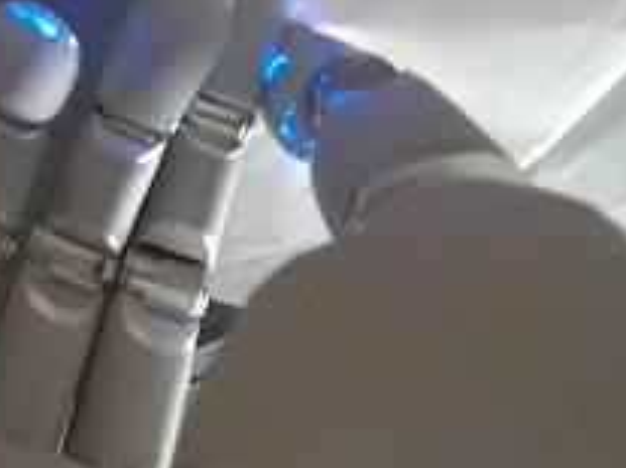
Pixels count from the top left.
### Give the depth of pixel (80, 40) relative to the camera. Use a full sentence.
Seen from the camera, pixel (80, 40) lies at a depth of 23.0 inches.

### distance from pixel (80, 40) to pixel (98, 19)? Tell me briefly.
The Euclidean distance from pixel (80, 40) to pixel (98, 19) measures 1.0 inches.

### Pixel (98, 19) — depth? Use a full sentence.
The distance from the camera to pixel (98, 19) comes out to 22.7 inches.

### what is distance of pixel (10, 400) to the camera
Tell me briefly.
The range from the camera to pixel (10, 400) is 3.8 inches.

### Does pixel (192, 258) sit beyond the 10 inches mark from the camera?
No.

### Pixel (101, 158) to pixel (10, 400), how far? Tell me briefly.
The 3D distance between pixel (101, 158) and pixel (10, 400) comes to 1.6 inches.

